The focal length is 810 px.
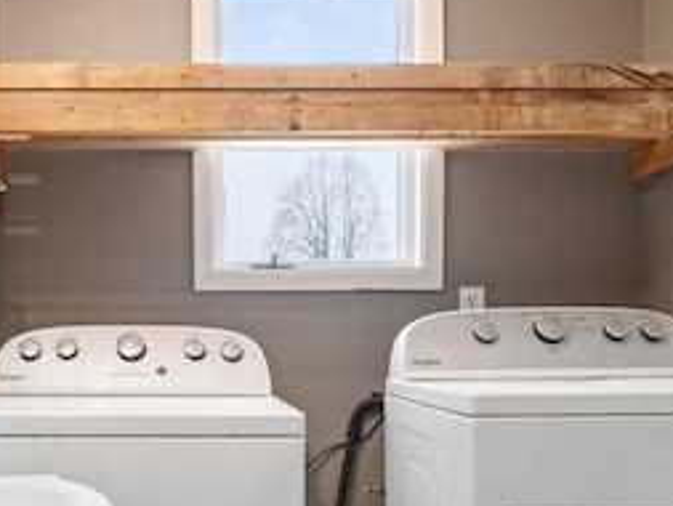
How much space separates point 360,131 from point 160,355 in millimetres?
703

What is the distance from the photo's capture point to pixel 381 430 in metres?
2.22

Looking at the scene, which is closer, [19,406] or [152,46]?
[19,406]

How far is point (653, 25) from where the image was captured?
2.49 m

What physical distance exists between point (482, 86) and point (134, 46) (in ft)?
3.28

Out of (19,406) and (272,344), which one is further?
(272,344)

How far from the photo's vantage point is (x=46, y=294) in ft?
7.07

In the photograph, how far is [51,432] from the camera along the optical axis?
1265 millimetres

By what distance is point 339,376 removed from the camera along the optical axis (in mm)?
2237

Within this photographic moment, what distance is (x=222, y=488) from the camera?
129cm

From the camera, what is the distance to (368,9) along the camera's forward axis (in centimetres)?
248

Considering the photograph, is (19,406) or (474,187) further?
(474,187)

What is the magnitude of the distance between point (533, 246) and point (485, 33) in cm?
61

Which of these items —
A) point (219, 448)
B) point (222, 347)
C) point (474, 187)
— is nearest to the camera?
point (219, 448)

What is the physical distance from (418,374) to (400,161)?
0.74 m

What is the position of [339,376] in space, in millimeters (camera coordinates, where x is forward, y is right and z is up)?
(2237, 1, -349)

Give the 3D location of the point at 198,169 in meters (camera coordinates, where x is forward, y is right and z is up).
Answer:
(2.25, -0.39, 0.23)

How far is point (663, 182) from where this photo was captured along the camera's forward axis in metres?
2.35

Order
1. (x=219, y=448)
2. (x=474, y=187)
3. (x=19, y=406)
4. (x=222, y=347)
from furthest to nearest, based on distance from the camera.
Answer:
1. (x=474, y=187)
2. (x=222, y=347)
3. (x=19, y=406)
4. (x=219, y=448)

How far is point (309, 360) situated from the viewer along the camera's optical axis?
2233 millimetres

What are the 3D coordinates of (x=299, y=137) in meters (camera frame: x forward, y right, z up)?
(1.79, -0.09, 0.24)

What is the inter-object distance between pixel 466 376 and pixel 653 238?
0.79m

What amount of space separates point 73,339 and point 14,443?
662 millimetres
